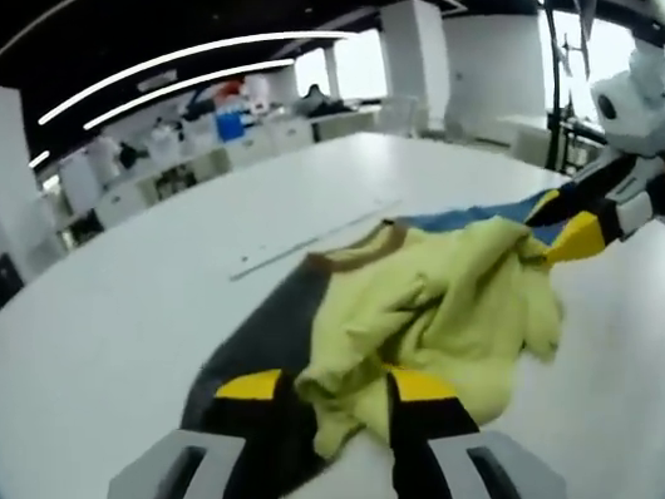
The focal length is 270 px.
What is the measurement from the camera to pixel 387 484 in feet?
0.34

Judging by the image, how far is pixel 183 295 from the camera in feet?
0.93

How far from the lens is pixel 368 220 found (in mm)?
375

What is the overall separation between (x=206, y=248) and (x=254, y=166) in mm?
520

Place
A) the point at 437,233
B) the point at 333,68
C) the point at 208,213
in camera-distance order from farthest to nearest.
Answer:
the point at 333,68, the point at 208,213, the point at 437,233

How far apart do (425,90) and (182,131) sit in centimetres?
338.3

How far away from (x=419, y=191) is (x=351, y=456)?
16.44 inches

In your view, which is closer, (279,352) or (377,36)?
(279,352)

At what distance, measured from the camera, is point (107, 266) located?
400 mm

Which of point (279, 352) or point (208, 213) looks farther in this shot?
point (208, 213)

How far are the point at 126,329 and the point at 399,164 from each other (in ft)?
2.01

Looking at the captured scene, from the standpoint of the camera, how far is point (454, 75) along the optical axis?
139.93 inches

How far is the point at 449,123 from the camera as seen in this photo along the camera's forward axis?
296.3 centimetres

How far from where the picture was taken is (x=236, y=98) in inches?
201.70

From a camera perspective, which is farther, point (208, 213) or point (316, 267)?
point (208, 213)

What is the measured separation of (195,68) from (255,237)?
641.1 centimetres

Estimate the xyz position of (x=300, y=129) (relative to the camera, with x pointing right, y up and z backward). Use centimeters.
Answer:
(-28.1, 106.0, -218.2)

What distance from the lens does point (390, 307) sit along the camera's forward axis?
175 millimetres

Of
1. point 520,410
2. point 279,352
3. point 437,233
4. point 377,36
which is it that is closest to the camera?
point 520,410

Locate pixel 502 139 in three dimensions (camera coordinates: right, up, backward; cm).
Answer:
(276.6, 183.7, -345.8)

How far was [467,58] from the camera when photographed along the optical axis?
320.7 centimetres

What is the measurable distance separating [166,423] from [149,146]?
6.873 feet

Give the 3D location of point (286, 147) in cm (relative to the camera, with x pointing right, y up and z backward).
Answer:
(-39.2, 88.1, -215.8)
